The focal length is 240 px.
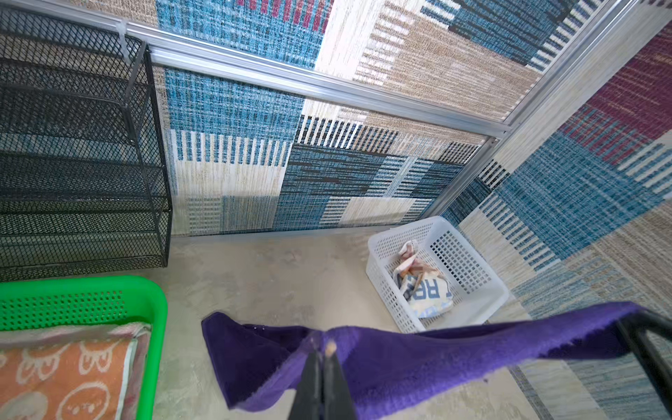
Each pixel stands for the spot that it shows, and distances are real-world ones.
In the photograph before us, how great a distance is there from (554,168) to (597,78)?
0.588ft

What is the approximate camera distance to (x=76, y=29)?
24.9cm

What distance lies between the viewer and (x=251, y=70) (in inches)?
13.14

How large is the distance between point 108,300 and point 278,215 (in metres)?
0.35

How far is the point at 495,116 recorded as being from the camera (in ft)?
1.98

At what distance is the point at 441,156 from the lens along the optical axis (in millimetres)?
664

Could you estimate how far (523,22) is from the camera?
1.429ft

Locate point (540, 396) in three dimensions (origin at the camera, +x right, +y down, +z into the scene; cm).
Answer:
(54.0, 44.7, 58.3)

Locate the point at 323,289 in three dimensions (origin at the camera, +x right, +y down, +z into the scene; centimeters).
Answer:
(0.1, 19.6, 56.7)

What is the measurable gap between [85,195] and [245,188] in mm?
269

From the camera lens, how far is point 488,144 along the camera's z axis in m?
0.66

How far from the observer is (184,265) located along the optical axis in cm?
49.9

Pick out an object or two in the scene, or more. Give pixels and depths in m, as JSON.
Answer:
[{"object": "lettered towel", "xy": [425, 287], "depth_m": 0.570}]

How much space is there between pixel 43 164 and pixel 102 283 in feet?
0.66

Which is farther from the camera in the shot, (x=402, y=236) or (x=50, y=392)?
(x=402, y=236)

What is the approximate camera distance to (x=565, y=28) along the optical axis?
47.4 centimetres

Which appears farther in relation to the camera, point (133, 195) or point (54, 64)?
point (133, 195)

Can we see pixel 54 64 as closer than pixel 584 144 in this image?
Yes
